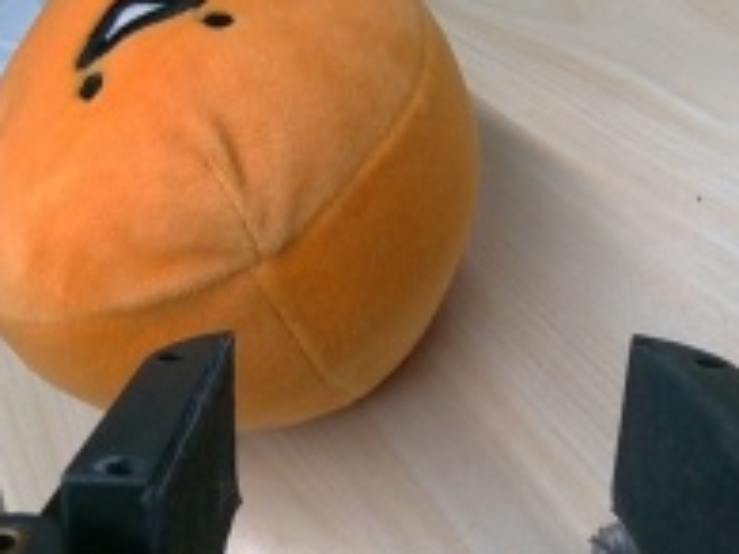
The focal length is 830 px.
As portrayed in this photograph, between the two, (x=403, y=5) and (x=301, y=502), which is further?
(x=301, y=502)

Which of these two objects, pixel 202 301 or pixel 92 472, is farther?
pixel 202 301

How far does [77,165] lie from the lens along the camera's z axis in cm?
14.9

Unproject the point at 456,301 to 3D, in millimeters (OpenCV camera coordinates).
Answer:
(23, 7, 223)

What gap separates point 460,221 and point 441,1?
164 millimetres

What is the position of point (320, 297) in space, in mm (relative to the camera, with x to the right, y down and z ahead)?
(-9, 4, 155)

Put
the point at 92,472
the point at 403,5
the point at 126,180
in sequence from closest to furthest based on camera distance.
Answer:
1. the point at 92,472
2. the point at 126,180
3. the point at 403,5

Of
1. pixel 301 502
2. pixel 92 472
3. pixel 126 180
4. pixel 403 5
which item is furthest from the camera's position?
pixel 301 502

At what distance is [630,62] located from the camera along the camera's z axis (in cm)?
25.5

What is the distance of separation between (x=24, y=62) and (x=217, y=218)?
6.5cm

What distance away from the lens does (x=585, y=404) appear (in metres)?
0.189

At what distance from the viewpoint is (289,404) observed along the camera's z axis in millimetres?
170

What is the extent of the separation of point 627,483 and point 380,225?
2.76 inches

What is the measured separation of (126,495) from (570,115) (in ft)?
0.690

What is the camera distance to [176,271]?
0.147 meters

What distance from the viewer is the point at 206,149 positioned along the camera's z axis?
5.71 inches

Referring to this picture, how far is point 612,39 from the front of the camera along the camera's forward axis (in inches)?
10.43

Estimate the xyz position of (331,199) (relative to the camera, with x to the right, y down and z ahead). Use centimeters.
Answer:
(-0.7, -1.4, 15.0)

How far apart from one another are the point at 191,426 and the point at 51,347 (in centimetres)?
9.1

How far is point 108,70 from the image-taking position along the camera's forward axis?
6.07 inches

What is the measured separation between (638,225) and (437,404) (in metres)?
0.070

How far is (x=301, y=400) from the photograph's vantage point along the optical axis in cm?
17.0

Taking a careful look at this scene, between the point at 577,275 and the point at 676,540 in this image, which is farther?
the point at 577,275
